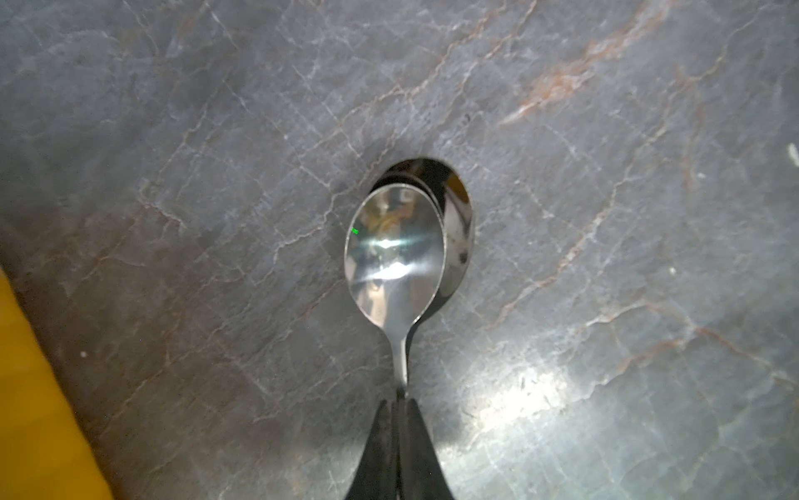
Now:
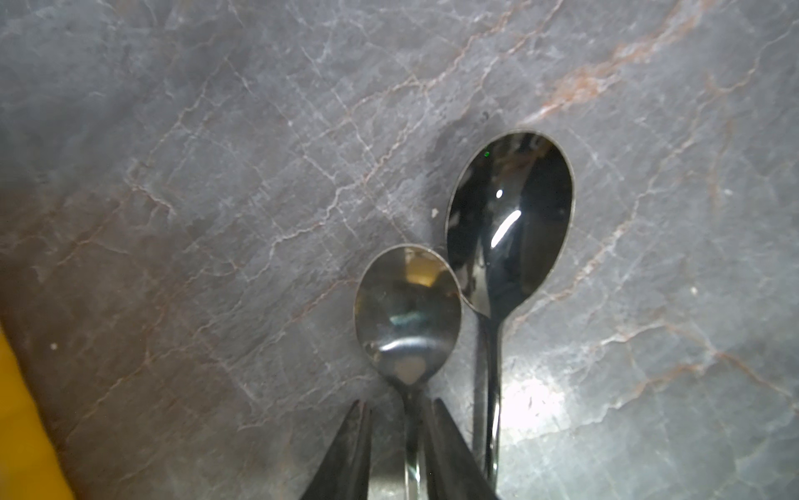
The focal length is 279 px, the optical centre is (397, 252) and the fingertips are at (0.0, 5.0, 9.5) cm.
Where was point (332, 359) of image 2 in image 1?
[336, 353]
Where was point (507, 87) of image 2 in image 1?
[487, 90]
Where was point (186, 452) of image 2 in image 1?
[208, 444]
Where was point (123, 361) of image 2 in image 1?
[146, 364]
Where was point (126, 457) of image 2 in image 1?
[154, 451]
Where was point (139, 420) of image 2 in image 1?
[163, 417]
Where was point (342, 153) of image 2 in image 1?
[335, 162]
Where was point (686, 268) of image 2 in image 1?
[664, 249]
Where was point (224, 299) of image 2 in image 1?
[234, 303]
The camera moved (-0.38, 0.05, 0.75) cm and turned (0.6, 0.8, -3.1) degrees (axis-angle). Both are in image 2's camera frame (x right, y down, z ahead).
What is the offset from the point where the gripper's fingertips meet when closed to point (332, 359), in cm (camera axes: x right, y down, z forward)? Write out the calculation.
In image 1: (336, 353)
Lens distortion: small
With the camera's turn undone = (336, 353) rotated by (-0.6, -0.8, 3.1) degrees = (326, 353)
Disparity in x = 326 − 332 = -6 px, too small to triangulate
Estimated depth ≈ 9.8 cm
Right of the camera ≈ -2.2 cm
Down from the camera ≈ 3.5 cm
Offset = (right, down, depth) − fingertips = (-2.2, 3.5, 9.8) − (0.0, 5.0, 9.5) = (-2.2, -1.5, 0.3) cm
Would closing now pinch that exact spot? maybe
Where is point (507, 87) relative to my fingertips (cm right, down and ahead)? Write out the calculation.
In image 1: (487, 90)
Lens distortion: small, but non-square pixels can throw off triangulation
Estimated depth ≈ 9.9 cm
Right of the camera ≈ 4.0 cm
Down from the camera ≈ -5.5 cm
Offset = (right, down, depth) − fingertips = (4.0, -5.5, 9.9) − (0.0, 5.0, 9.5) = (4.0, -10.5, 0.4) cm
Would closing now pinch that exact spot? no
